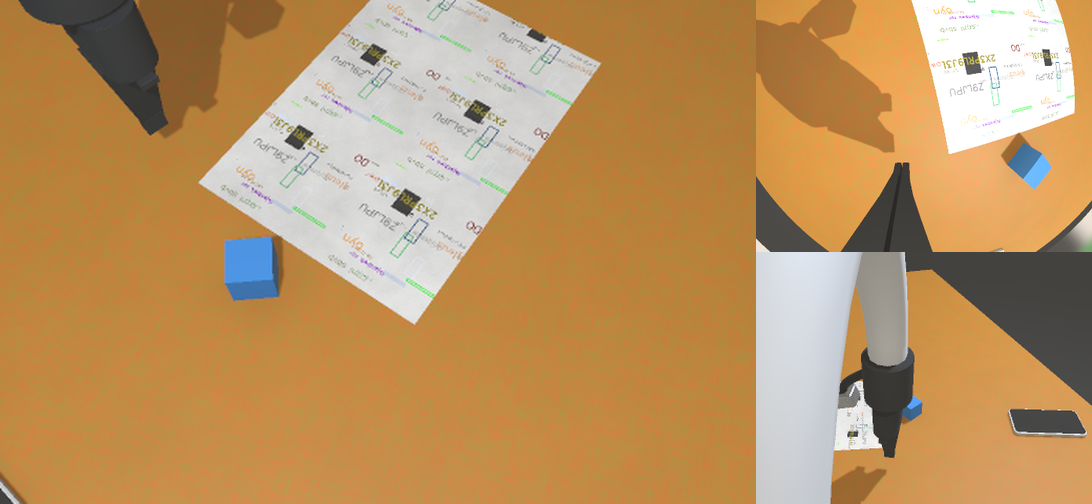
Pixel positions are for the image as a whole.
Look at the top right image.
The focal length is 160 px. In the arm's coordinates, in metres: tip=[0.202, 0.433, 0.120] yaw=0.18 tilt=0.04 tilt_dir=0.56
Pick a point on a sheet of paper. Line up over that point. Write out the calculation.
Sheet of paper: at (986, 31)
Spot straight below the gripper: (903, 155)
Error right in the picture ≈ 0.080 m
Error up in the picture ≈ 0.123 m
Picture right, in the arm's axes = (cos(yaw), sin(yaw)) = (cos(0.18), sin(0.18)) = (0.984, 0.179)
Picture up, in the arm's axes = (-sin(yaw), cos(yaw)) = (-0.179, 0.984)
Move = error right * picture right + error up * picture up = 0.080 * (0.984, 0.179) + 0.123 * (-0.179, 0.984) = (0.057, 0.135) m
Goal = tip + move = (0.202, 0.433) + (0.057, 0.135) = (0.259, 0.568) m
Distance to move = sqrt(0.057^2 + 0.135^2) = 0.147 m
Lined up before the move (within 0.02 m)? 0.147 >= 0.02, so no
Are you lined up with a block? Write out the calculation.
Block: at (1030, 165)
Spot straight below the gripper: (903, 155)
Error right in the picture ≈ 0.129 m
Error up in the picture ≈ -0.006 m
Picture right, in the arm's axes = (cos(yaw), sin(yaw)) = (cos(0.18), sin(0.18)) = (0.984, 0.179)
Picture up, in the arm's axes = (-sin(yaw), cos(yaw)) = (-0.179, 0.984)
Move = error right * picture right + error up * picture up = 0.129 * (0.984, 0.179) + (-0.006) * (-0.179, 0.984) = (0.128, 0.017) m
Goal = tip + move = (0.202, 0.433) + (0.128, 0.017) = (0.330, 0.450) m
Distance to move = sqrt(0.128^2 + 0.017^2) = 0.129 m
Lined up (within 0.02 m)? 0.129 >= 0.02, so no
